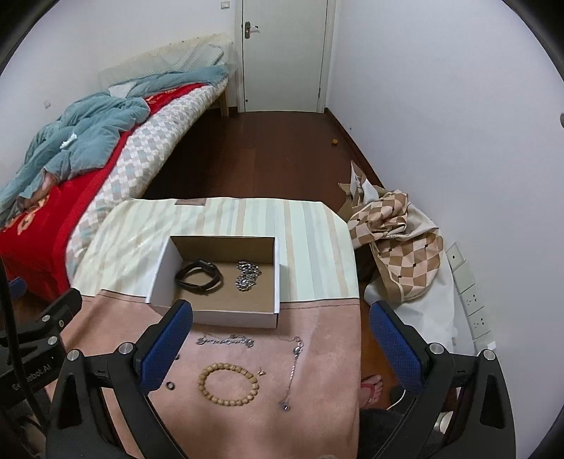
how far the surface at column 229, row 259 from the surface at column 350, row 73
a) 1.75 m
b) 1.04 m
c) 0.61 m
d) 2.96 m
a) 1.75 m
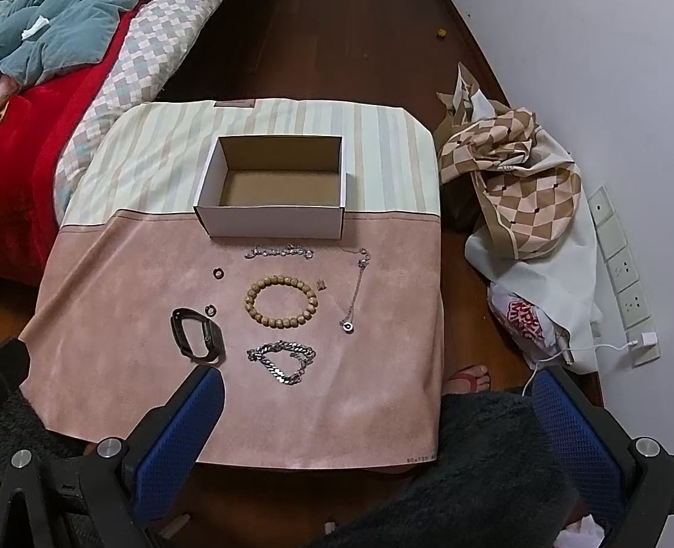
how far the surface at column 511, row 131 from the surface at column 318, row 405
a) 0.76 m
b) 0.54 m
a) 0.76 m
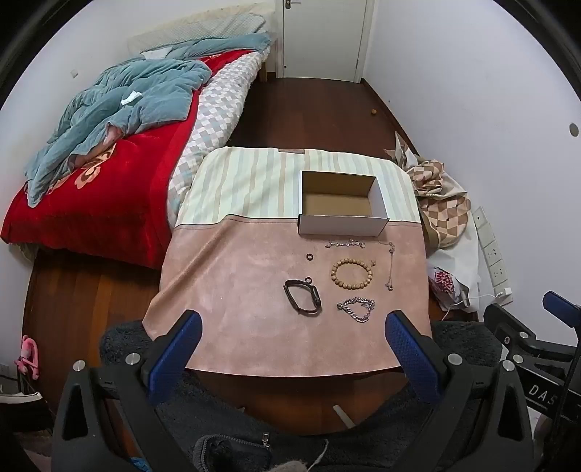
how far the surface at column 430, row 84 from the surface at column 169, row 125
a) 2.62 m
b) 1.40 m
b) 1.40 m
